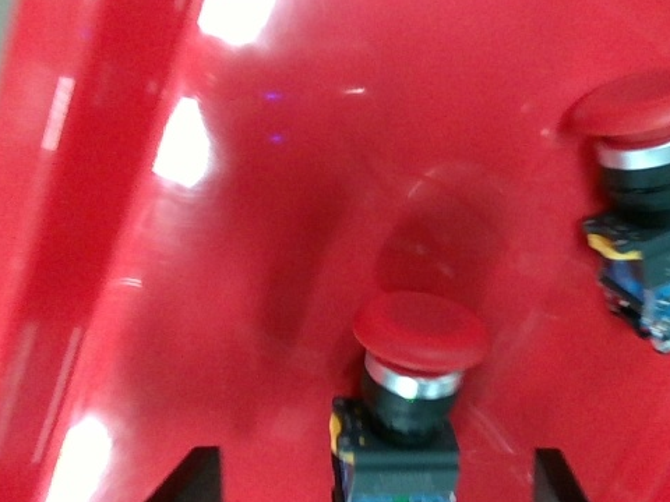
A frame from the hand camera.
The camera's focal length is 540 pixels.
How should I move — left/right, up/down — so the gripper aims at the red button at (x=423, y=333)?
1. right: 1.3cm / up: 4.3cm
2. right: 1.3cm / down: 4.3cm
1
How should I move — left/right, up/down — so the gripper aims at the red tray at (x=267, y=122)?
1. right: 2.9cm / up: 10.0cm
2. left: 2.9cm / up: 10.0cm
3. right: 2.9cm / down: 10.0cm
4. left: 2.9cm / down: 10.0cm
2
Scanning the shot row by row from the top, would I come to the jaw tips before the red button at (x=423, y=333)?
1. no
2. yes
1
